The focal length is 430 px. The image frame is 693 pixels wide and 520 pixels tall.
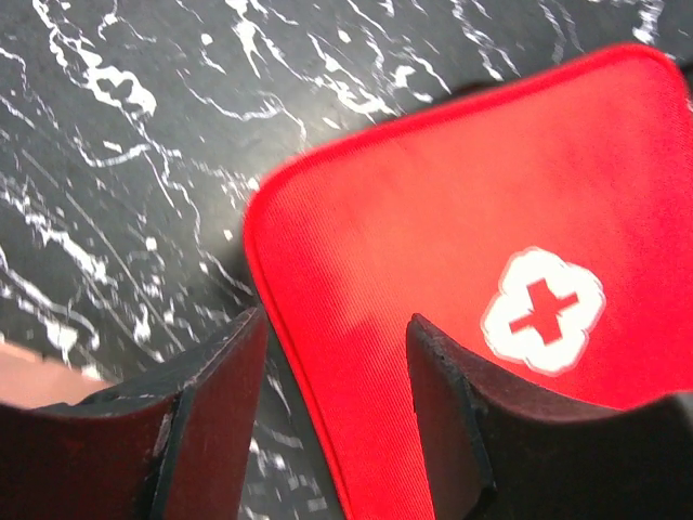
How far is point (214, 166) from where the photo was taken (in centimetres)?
27.7

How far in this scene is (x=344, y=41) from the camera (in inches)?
11.30

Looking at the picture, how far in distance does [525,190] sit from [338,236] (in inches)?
3.76

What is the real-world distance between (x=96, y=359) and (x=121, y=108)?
16.0 cm

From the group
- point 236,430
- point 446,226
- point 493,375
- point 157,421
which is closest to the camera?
point 157,421

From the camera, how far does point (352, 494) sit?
199 mm

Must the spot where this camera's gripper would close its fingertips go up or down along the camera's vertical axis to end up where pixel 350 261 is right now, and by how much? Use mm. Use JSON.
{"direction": "up", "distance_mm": 19}

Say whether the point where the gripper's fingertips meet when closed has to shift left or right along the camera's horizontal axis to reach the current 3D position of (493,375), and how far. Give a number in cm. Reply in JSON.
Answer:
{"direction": "right", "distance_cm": 3.3}

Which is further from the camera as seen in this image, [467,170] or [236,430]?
[467,170]

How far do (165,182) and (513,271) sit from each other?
215mm

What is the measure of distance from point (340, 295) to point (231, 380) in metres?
0.097

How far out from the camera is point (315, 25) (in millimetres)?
283

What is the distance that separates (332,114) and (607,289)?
19.7 cm

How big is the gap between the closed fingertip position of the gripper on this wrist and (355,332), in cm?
4.9

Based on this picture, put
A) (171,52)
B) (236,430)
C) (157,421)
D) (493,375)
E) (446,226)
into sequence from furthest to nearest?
(171,52), (446,226), (236,430), (493,375), (157,421)

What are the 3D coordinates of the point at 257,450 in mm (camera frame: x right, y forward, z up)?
(-57, 294, -130)

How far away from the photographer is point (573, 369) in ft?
0.706

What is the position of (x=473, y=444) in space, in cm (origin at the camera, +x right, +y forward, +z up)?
(2.3, 7.1, -3.0)

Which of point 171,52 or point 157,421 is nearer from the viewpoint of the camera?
point 157,421

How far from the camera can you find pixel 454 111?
0.203 m

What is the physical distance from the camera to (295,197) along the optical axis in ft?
0.625

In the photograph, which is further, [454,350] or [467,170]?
[467,170]

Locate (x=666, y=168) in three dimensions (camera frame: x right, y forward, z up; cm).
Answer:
(17.0, 21.8, 4.9)

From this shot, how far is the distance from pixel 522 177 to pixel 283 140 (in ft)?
0.505

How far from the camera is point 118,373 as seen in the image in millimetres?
274

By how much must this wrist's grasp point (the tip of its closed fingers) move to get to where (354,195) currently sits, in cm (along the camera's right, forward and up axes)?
(0.9, 4.6, 5.0)

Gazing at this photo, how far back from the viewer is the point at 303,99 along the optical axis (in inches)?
11.20
